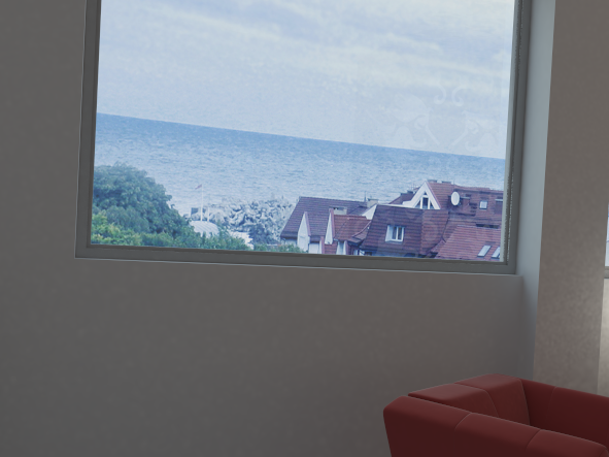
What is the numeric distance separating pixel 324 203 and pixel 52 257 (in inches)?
55.6

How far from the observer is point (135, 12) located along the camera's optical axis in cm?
474

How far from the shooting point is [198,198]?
15.8ft

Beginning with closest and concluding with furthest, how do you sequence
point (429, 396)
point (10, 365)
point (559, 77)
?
point (429, 396) → point (10, 365) → point (559, 77)

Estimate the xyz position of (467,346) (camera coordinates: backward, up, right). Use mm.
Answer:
(-5006, -653, 904)

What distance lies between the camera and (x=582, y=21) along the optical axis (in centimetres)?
489

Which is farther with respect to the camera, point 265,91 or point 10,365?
point 265,91

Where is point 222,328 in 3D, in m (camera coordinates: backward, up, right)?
(-4.73, -0.51, -0.42)

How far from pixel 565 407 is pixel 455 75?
76.9 inches

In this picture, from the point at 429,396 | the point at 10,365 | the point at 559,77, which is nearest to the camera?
the point at 429,396

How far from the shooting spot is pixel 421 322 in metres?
4.95

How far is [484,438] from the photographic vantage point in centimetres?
344

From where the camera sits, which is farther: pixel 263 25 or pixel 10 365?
pixel 263 25

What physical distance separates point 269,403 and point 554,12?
2.58 m

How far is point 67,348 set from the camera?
4583mm

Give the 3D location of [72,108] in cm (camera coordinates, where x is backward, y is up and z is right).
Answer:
(-456, 58, -112)

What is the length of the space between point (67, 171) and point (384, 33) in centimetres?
182

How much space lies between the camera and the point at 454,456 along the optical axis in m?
3.54

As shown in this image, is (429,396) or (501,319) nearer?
(429,396)

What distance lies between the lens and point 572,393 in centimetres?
423

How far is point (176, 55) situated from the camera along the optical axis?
479cm

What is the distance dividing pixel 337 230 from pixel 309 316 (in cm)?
50

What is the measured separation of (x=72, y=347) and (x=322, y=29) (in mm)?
2082
